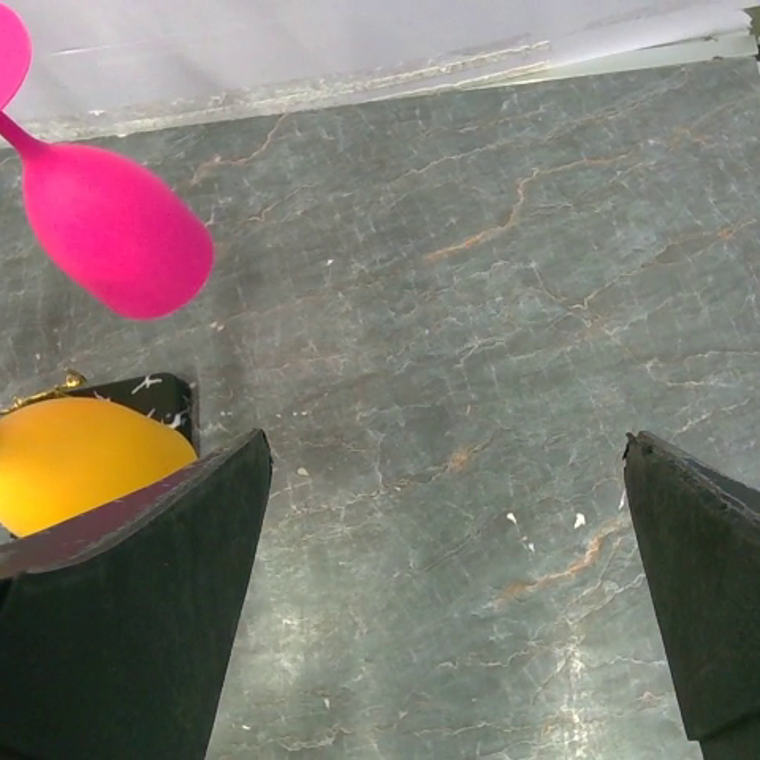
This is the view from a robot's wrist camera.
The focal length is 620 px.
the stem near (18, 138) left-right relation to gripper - left
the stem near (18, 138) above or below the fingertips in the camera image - above
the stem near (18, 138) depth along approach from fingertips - 191 millimeters
